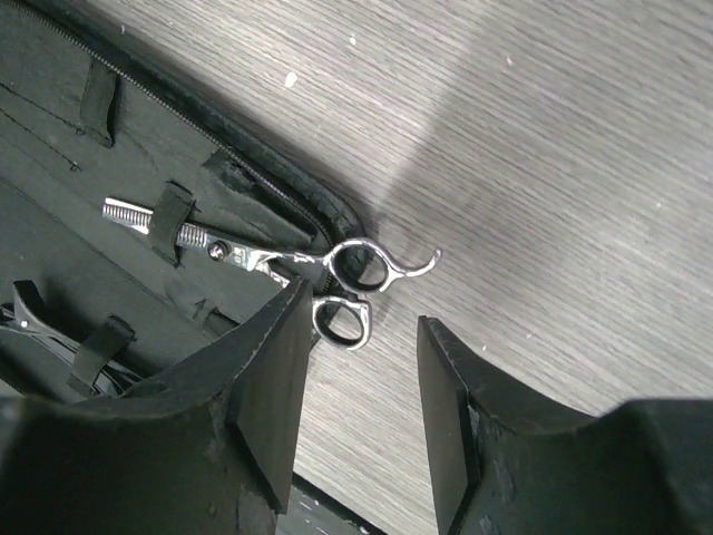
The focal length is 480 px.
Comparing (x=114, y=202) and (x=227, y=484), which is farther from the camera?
(x=114, y=202)

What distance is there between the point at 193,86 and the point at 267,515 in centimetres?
17.8

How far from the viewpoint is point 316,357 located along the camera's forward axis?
0.24 metres

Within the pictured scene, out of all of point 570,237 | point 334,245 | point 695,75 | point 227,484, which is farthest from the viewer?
point 334,245

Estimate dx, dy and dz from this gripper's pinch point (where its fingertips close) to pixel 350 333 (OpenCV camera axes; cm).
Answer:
(-0.3, 1.3, 6.8)

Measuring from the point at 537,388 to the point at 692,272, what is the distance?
74 millimetres

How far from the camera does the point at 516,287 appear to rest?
0.622ft

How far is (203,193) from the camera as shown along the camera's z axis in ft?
0.71

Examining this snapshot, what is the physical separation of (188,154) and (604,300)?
183 mm

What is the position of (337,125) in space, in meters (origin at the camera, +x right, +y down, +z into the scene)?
(-0.008, -0.056, 0.191)

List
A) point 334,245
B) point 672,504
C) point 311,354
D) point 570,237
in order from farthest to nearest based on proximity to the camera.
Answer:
point 311,354 → point 334,245 → point 570,237 → point 672,504

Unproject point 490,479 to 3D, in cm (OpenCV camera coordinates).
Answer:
(1.7, 2.7, 6.0)

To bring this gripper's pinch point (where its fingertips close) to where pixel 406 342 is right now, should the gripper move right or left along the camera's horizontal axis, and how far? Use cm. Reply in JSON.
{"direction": "right", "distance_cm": 2.2}

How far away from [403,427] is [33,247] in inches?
8.68

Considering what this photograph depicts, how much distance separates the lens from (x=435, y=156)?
0.18 m

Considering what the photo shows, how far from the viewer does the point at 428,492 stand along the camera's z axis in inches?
9.68

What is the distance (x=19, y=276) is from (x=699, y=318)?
328 mm

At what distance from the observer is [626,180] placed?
0.16m

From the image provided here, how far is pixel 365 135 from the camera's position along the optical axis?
0.19 metres

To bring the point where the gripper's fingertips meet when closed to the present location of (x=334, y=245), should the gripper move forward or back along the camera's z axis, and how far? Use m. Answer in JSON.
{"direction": "forward", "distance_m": 0.047}

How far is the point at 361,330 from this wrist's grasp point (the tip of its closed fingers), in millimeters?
64

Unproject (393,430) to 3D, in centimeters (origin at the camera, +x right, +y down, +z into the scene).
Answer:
(1.9, 8.1, 23.9)

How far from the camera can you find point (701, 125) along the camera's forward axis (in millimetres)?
149

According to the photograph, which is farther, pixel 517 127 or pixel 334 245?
pixel 334 245

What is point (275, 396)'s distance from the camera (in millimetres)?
100

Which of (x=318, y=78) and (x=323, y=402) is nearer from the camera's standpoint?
(x=318, y=78)
